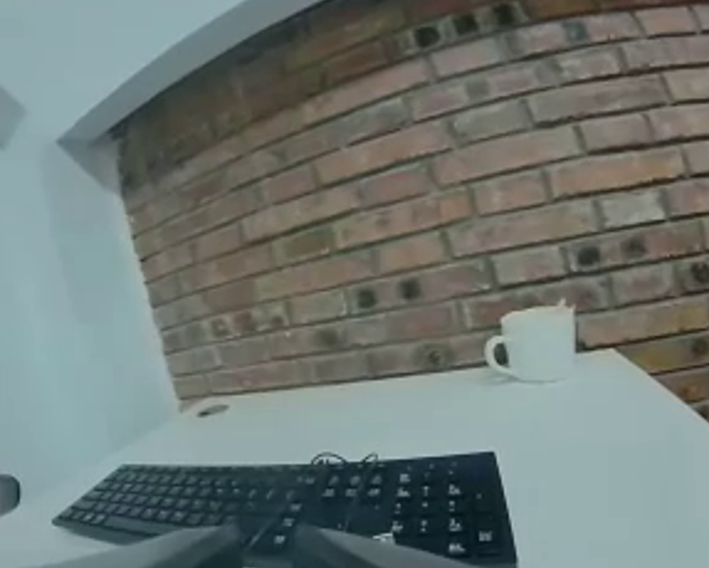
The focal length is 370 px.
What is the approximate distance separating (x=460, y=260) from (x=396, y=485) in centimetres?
42.1

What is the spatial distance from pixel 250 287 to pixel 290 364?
0.17 meters

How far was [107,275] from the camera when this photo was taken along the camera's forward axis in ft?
2.34

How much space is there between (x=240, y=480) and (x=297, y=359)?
39.5 cm

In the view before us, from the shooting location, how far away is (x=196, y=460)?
43.2 centimetres

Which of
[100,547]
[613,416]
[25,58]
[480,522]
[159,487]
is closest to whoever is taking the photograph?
[480,522]

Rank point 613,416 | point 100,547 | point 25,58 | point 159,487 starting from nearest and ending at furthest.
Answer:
point 100,547
point 159,487
point 613,416
point 25,58

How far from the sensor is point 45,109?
62.1cm

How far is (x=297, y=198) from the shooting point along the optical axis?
683 mm

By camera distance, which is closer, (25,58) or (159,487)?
(159,487)

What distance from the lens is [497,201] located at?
1.960 feet

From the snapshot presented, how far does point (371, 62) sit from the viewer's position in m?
0.63

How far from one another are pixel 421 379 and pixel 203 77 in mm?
729

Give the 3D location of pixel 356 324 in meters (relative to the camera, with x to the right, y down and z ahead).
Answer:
(0.005, 0.072, 0.669)

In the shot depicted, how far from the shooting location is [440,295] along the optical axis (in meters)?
0.63

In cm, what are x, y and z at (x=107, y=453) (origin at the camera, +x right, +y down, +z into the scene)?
(-50.7, 34.2, 61.1)

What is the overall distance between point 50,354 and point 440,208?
78.7 centimetres

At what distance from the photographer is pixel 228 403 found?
2.251 ft

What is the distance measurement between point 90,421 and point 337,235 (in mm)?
622

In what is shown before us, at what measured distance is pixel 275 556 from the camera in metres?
0.20

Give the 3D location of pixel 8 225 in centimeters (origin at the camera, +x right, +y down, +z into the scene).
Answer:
(-69.7, -15.6, 58.0)

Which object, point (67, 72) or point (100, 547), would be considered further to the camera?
point (67, 72)
